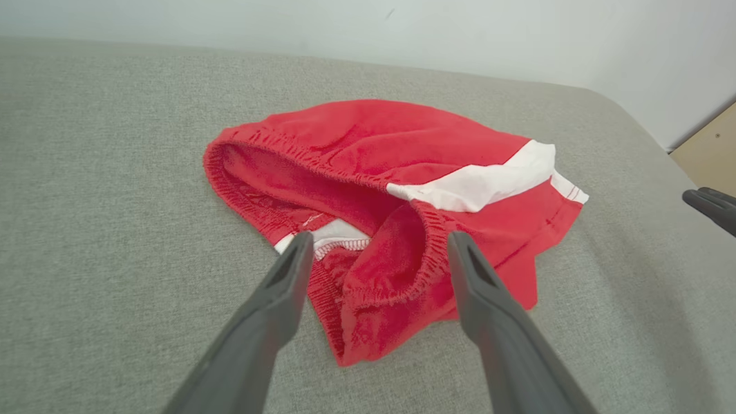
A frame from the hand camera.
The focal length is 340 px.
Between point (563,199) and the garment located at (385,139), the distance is 19.5 centimetres.
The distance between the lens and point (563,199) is 30.8 centimetres.
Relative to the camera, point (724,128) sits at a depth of 111.2 centimetres.
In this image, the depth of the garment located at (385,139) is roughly 21.8 centimetres.
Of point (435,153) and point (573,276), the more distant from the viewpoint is point (573,276).
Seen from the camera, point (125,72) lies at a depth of 27.0 centimetres.
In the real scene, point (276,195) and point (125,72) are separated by 18.4 centimetres, point to point.
